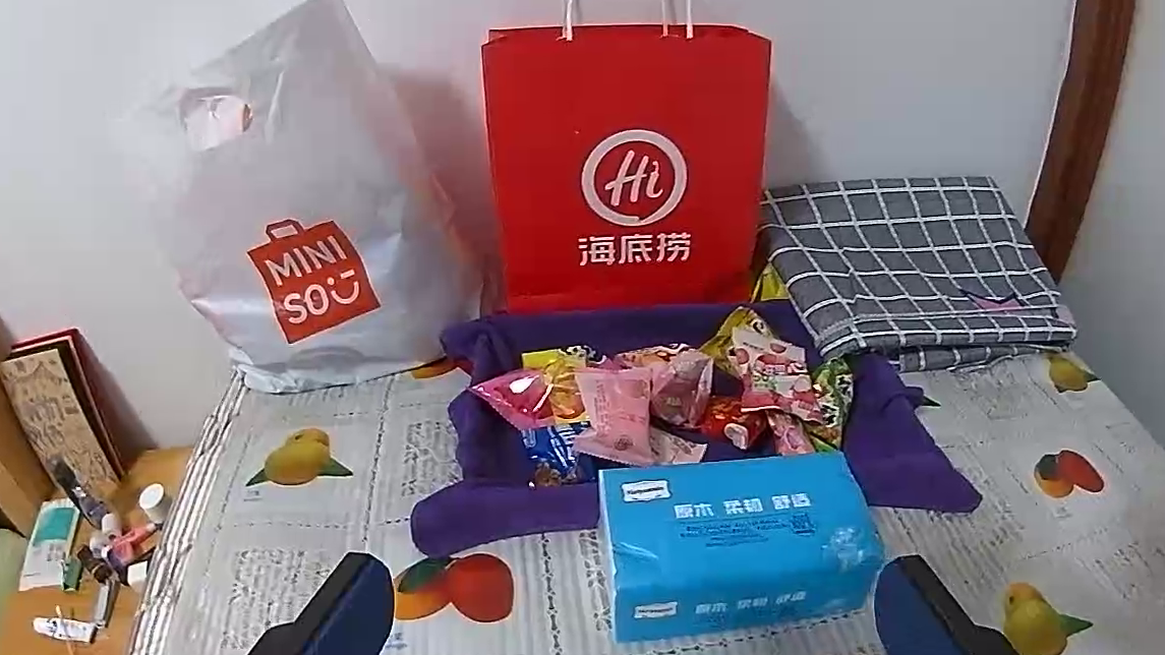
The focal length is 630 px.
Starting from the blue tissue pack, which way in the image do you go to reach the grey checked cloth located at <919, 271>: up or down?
up
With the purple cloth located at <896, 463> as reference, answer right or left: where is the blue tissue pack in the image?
left
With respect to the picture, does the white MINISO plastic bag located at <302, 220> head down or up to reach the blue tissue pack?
down
